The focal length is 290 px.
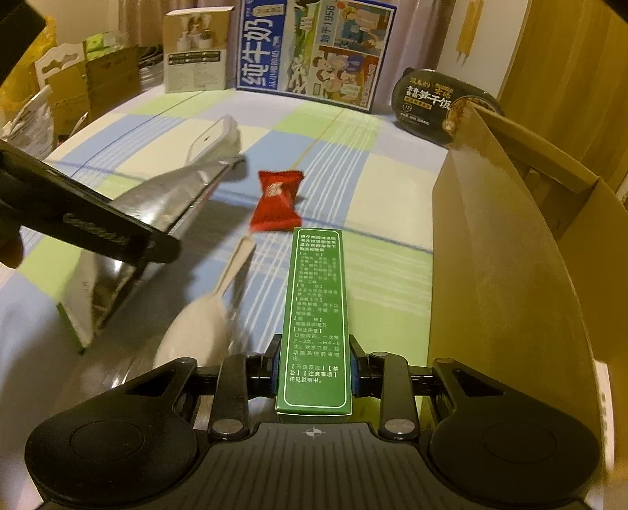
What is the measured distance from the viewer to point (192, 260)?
0.729 feet

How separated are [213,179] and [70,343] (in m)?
0.166

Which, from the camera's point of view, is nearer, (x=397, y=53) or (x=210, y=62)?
(x=210, y=62)

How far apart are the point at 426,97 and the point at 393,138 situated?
0.105m

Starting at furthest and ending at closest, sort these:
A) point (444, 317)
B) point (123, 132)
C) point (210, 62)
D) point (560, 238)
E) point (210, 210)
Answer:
point (210, 62) → point (123, 132) → point (560, 238) → point (210, 210) → point (444, 317)

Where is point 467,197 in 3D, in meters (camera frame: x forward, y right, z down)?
(0.197, 0.118, -0.056)

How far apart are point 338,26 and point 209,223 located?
0.420m

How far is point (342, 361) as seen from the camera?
10.1cm

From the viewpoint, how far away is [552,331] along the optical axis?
0.071 m

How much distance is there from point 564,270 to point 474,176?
13.9 centimetres

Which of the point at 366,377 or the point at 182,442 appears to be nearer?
the point at 182,442

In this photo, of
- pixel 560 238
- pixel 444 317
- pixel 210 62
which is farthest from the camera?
pixel 210 62

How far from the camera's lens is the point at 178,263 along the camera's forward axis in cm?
21.9

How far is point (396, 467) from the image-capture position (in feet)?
0.148

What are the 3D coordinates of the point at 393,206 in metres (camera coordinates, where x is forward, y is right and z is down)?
(0.306, 0.087, -0.070)

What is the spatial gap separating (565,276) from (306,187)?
267mm

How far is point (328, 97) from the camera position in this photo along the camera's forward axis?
485mm

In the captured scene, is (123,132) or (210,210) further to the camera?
(123,132)

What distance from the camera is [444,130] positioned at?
0.431 m

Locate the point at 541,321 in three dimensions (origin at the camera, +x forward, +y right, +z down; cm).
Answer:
(7.8, 8.0, 1.8)

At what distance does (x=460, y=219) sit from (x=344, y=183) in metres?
0.152

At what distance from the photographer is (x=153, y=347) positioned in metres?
0.169

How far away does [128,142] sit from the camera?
0.339 meters
